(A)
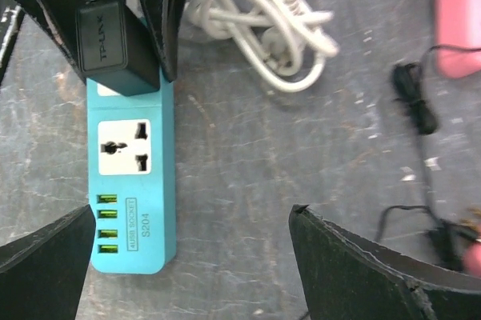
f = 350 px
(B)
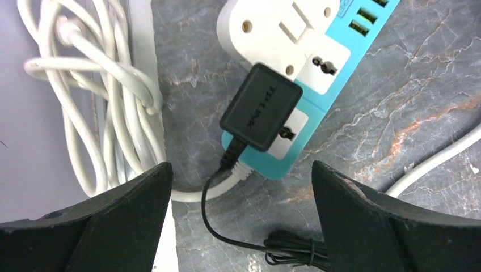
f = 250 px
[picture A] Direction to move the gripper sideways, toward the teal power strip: left.
